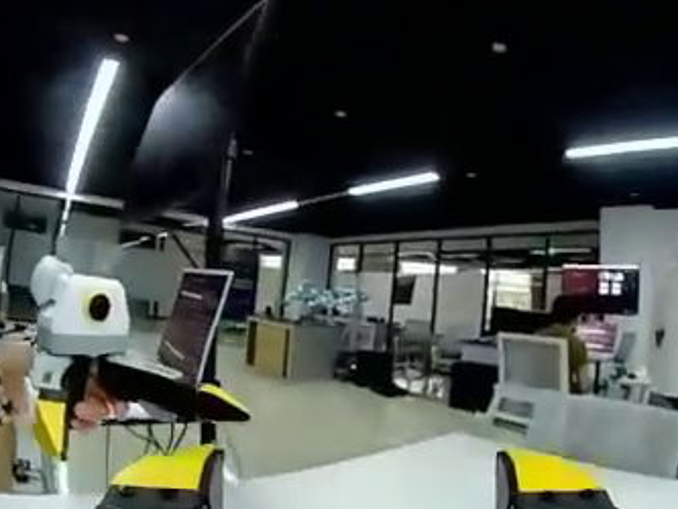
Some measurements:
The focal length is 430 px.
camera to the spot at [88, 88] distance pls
About 295.2 cm

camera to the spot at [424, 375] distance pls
About 495.2 cm

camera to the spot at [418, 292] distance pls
About 553.5 cm

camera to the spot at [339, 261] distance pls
About 571.6 cm

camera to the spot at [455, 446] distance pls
About 102.7 cm

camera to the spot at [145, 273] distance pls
About 519.5 cm

